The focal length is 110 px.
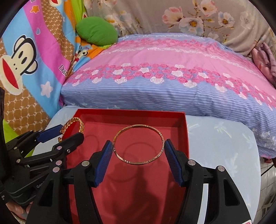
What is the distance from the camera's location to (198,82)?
253mm

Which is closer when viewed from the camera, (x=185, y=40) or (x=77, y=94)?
(x=77, y=94)

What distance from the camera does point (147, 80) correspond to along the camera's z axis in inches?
11.27

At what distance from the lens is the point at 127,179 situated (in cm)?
16.3

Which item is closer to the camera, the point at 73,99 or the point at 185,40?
the point at 73,99

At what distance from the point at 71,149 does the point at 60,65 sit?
1.440 feet

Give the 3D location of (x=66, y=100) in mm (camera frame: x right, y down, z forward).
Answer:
(-300, -63, 368)

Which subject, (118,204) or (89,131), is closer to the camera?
(118,204)

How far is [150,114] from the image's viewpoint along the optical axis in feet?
0.68

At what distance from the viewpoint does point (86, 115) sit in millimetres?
241

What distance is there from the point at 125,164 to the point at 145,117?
0.10 m

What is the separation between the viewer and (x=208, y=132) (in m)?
0.19

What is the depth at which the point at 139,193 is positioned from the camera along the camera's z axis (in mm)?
145

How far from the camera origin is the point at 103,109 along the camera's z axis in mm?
221

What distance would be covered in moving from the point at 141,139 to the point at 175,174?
138mm

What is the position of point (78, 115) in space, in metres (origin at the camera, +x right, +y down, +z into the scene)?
(-0.147, -0.001, 0.235)

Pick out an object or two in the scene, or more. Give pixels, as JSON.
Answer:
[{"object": "gold cuff", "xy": [76, 120]}, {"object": "thin rose-gold bangle", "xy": [138, 161]}]

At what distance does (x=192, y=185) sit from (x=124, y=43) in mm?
800
